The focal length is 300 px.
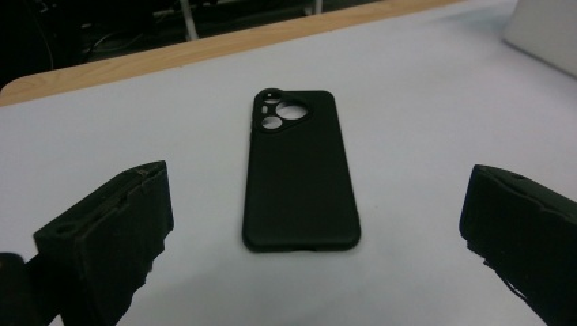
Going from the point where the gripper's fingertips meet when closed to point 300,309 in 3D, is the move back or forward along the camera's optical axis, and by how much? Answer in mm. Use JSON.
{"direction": "forward", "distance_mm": 55}

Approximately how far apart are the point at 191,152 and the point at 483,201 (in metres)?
0.218

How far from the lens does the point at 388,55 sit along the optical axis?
353 mm

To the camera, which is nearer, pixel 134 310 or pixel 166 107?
pixel 134 310

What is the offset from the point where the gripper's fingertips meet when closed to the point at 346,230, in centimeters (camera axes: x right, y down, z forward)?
(2.8, 3.6, 7.7)

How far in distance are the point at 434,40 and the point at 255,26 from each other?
1.617 m

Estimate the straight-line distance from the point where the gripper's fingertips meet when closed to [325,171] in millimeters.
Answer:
110

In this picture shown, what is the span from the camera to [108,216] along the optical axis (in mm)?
64

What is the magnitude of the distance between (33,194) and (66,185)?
0.073 ft

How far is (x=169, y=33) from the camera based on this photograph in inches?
67.28

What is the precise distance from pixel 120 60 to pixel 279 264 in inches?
13.94

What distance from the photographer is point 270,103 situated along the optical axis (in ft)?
0.894

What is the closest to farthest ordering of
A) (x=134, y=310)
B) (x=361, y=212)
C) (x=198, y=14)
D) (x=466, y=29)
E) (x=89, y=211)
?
1. (x=89, y=211)
2. (x=134, y=310)
3. (x=361, y=212)
4. (x=466, y=29)
5. (x=198, y=14)

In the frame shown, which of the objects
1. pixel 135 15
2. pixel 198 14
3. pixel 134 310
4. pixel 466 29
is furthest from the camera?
pixel 198 14

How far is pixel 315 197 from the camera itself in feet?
0.679

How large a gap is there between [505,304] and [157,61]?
42.1 cm

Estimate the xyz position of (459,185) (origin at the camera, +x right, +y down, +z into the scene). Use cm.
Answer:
(13.1, 1.7, 22.5)

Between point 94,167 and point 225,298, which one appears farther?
point 94,167

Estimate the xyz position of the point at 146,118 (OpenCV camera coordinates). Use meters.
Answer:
(-0.134, -0.042, 0.278)

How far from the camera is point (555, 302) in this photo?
63 mm

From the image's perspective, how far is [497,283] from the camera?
177 mm

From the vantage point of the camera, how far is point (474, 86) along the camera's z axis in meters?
0.311

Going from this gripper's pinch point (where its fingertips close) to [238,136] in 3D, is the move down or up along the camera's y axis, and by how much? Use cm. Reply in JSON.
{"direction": "up", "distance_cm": 3.1}

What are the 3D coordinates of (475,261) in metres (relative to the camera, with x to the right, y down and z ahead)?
(0.119, 0.062, 0.186)

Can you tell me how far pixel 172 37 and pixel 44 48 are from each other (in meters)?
0.700

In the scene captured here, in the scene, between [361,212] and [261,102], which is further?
[261,102]

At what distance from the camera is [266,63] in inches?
13.46
